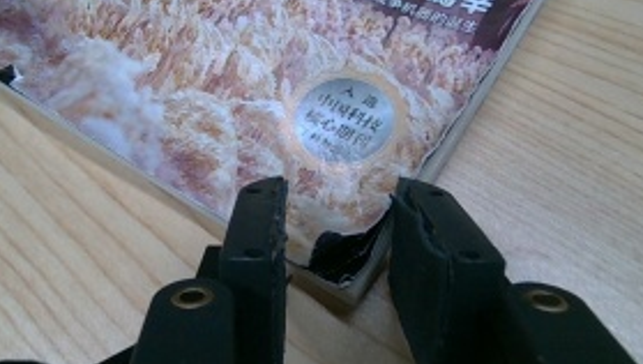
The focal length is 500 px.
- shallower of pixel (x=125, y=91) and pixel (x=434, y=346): pixel (x=434, y=346)
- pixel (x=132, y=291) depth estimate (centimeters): 11.6
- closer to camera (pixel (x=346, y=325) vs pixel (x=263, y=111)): pixel (x=346, y=325)
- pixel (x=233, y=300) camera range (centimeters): 7.2
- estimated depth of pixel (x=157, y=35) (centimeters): 14.7
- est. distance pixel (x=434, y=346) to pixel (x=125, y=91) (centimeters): 11.0
